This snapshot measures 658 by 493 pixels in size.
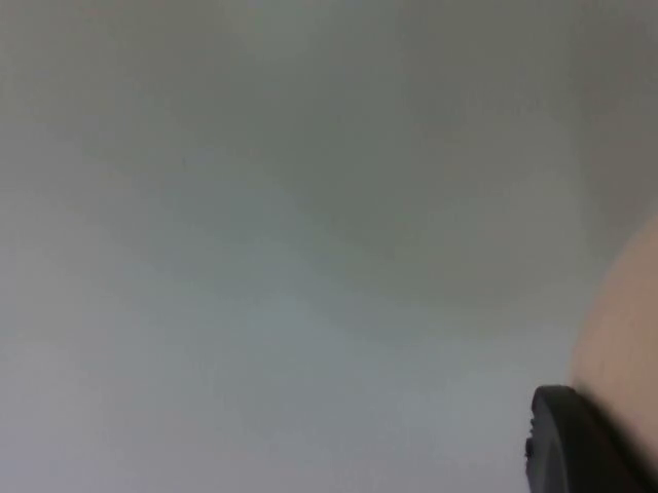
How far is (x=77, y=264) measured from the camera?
0.220 meters

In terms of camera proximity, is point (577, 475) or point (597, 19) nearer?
point (577, 475)

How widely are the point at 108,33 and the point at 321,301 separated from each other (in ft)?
0.376

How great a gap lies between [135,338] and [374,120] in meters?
0.115

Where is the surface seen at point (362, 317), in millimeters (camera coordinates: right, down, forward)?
(11, 22, 235)

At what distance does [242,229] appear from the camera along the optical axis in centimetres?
22.3

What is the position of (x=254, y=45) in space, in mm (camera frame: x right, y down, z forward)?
(-26, -70, 209)

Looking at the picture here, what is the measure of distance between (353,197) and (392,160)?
19 millimetres

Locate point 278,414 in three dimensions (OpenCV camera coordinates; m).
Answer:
(-0.021, 0.060, 0.241)

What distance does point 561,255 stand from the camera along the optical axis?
236mm

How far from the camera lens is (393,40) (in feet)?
0.697

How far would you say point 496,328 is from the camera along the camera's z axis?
0.790 ft

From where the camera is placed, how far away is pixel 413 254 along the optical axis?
231 millimetres

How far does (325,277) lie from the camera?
0.754 ft

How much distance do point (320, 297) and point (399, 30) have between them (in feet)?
0.317

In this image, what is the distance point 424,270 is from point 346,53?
0.267 feet

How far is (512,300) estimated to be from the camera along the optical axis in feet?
0.784

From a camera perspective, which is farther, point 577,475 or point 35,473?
point 35,473

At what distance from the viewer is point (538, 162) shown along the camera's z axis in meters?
0.225

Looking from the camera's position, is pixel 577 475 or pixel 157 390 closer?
pixel 577 475
